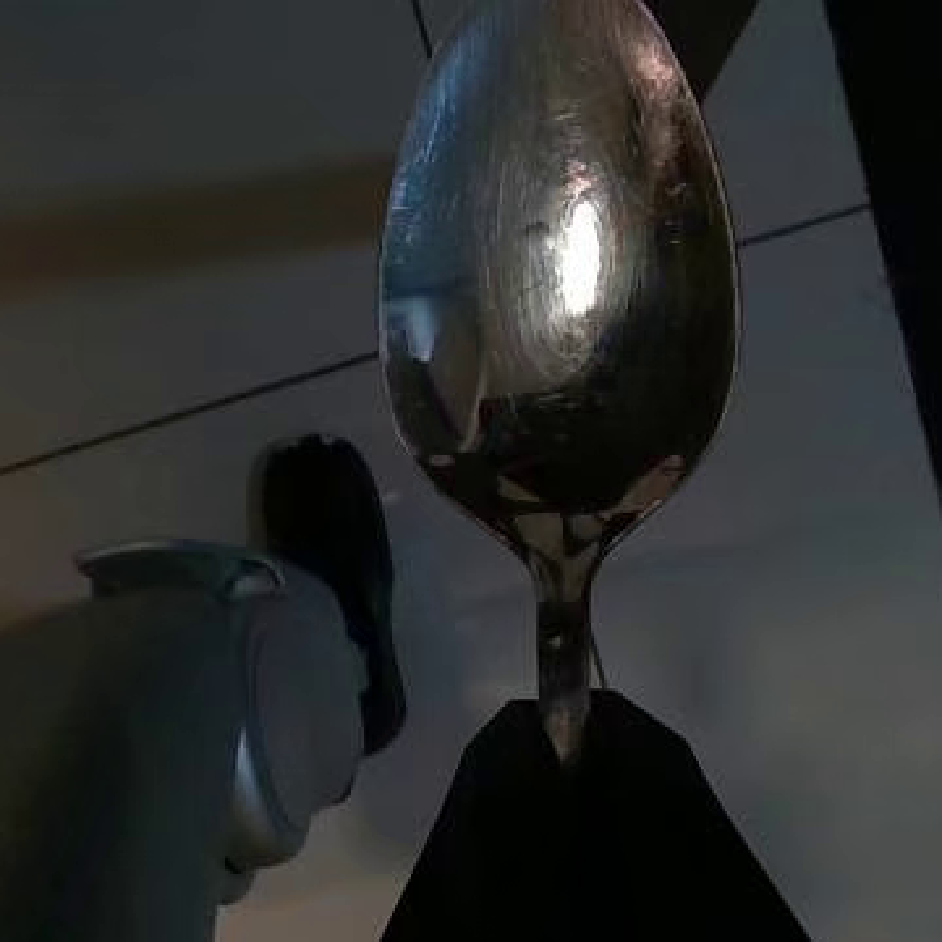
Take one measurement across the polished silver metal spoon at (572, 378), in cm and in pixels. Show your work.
Actual size ≈ 3.6 cm
Endpoints: (385, 378), (731, 378)
Size in pixels = 731 − 385 = 346 px
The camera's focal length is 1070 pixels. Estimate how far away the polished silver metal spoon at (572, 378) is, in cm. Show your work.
Distance = focal length × actual size / size in pixels = 1070 × 3.6 / 346 = 11.1 cm
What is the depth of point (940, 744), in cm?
63.3
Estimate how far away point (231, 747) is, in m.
0.251
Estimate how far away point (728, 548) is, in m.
0.627
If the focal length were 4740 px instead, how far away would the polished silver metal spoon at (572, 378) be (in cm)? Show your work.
Distance = focal length × actual size / size in pixels = 4740 × 3.6 / 346 = 49.3 cm
